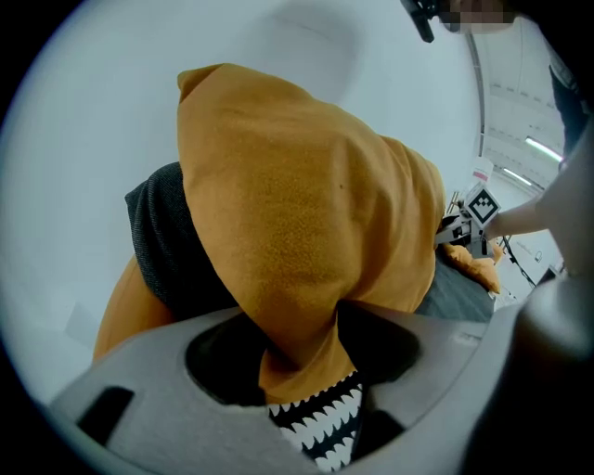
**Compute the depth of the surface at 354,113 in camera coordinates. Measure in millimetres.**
233 mm.

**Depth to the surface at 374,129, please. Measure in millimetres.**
Close to 275 mm.

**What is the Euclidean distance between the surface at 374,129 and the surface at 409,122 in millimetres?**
Estimated: 212 mm.

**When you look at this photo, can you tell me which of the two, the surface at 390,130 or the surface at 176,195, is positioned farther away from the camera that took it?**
The surface at 390,130, I'd say.

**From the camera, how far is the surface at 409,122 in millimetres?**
It's 314 mm away.

